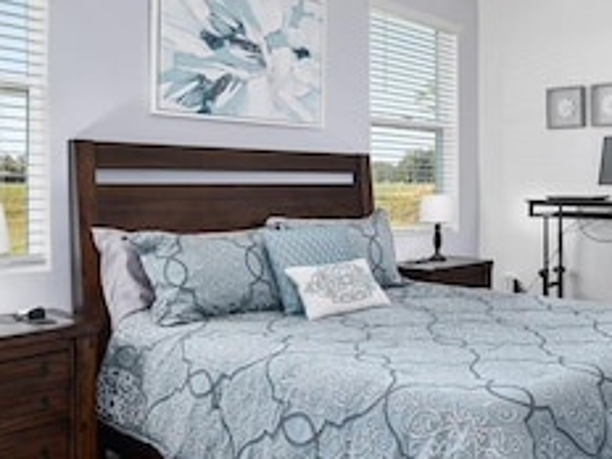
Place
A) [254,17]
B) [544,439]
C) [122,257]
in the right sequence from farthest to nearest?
[254,17], [122,257], [544,439]

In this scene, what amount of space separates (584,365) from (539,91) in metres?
3.42

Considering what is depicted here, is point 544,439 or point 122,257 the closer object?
point 544,439

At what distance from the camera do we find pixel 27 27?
3.47 meters

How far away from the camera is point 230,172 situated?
405 cm

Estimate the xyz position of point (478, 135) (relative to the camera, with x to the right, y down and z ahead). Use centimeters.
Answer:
(138, -74, 544)

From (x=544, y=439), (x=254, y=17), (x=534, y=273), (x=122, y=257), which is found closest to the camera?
(x=544, y=439)

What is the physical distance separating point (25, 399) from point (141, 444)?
18.9 inches

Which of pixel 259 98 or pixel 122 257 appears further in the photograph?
pixel 259 98

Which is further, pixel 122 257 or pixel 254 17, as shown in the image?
pixel 254 17

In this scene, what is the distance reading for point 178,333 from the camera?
303cm

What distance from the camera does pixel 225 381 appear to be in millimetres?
2612

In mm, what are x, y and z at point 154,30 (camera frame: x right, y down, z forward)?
(-679, -977, 3733)

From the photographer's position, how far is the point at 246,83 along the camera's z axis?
4.08 metres

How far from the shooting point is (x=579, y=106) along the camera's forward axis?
4754mm

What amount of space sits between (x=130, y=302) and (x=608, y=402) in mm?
2088

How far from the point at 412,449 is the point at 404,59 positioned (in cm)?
358

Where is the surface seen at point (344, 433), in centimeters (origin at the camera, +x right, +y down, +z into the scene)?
(13, 58, 212)

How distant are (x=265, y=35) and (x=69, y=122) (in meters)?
1.14

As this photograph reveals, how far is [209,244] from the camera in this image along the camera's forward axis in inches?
135

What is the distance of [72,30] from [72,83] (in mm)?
236

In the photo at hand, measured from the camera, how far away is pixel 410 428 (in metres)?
1.92

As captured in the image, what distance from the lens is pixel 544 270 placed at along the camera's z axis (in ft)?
15.7
